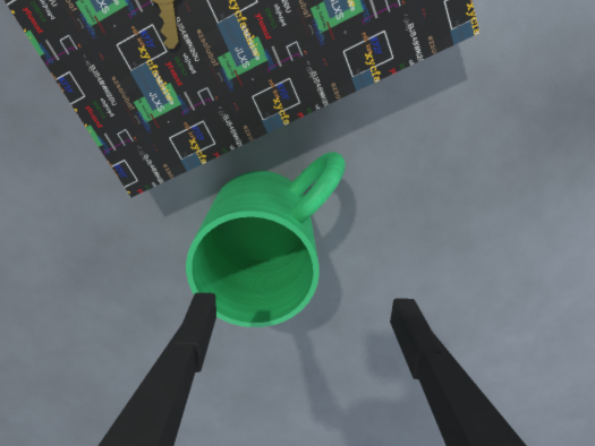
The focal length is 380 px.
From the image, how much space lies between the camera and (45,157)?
0.784 feet

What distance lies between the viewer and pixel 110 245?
0.868ft

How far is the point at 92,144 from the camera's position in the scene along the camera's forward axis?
0.237 metres

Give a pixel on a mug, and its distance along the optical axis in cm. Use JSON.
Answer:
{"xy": [260, 249], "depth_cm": 26.5}

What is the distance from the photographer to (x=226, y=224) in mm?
257

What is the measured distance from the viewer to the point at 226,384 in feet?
1.043

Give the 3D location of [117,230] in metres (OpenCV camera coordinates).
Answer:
(-0.129, 0.005, 0.260)

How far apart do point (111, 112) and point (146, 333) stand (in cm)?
17.8

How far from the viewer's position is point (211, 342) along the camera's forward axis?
300 millimetres

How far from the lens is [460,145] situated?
246 mm

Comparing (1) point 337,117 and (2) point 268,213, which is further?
(1) point 337,117

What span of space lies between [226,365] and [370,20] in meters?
0.267

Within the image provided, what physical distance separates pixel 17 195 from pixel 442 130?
11.24 inches

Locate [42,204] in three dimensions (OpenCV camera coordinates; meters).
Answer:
(-0.177, -0.013, 0.251)

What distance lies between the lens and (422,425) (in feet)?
1.120

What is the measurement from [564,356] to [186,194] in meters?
0.322

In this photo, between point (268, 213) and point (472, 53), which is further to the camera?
point (472, 53)

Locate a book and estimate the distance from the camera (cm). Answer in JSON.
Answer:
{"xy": [229, 45], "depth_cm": 19.0}
